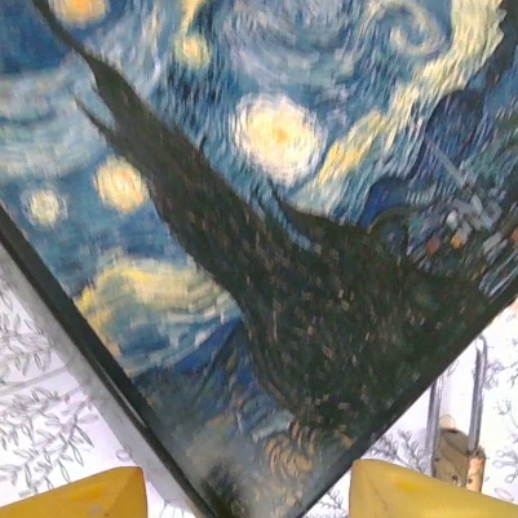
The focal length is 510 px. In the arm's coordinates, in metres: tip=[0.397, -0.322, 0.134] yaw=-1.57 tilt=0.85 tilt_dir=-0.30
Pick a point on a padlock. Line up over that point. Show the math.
Padlock: at (455, 454)
Going straight down, the gripper lands at: (206, 488)
Offset right in the image ≈ 0.124 m
Offset up in the image ≈ 0.012 m
Image right, in the arm's axes = (cos(yaw), sin(yaw)) = (cos(-1.57), sin(-1.57)) = (0.001, -1.000)
Image up, in the arm's axes = (-sin(yaw), cos(yaw)) = (1.000, 0.001)
Move = offset right * image right + offset up * image up = 0.124 * (0.001, -1.000) + 0.012 * (1.000, 0.001) = (0.012, -0.124) m
Goal = tip + move = (0.397, -0.322) + (0.012, -0.124) = (0.409, -0.446) m
Distance to move = sqrt(0.012^2 + (-0.124)^2) = 0.125 m
Lined up before moving (within 0.02 m)? 0.125 >= 0.02, so no
